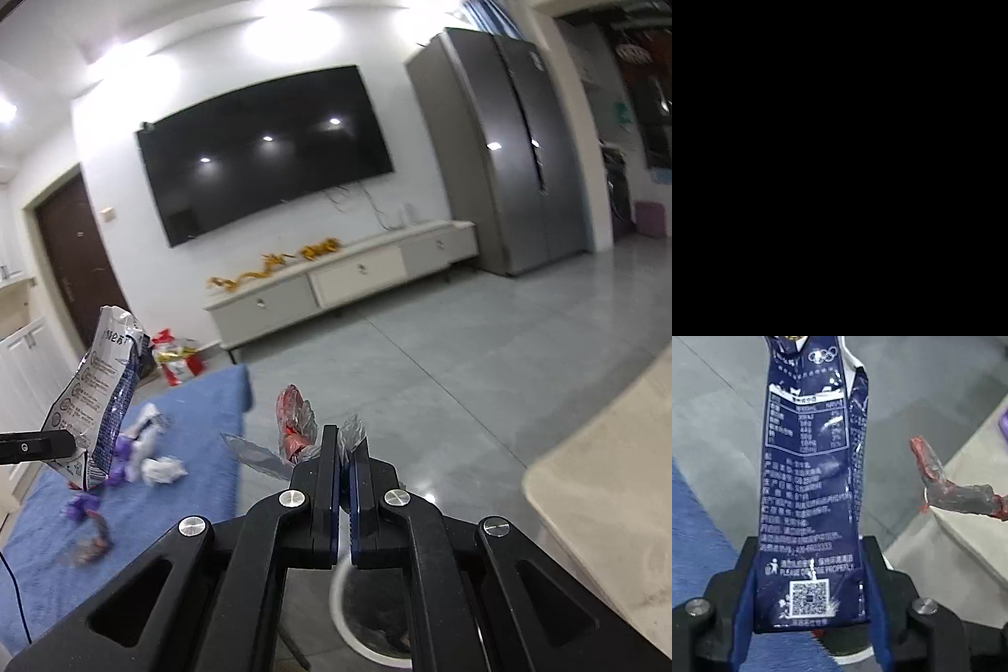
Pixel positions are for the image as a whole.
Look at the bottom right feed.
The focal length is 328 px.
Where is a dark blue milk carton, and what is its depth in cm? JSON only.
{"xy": [811, 474], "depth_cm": 11.6}
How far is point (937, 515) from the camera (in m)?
0.467
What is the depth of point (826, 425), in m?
0.123
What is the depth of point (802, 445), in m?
0.121
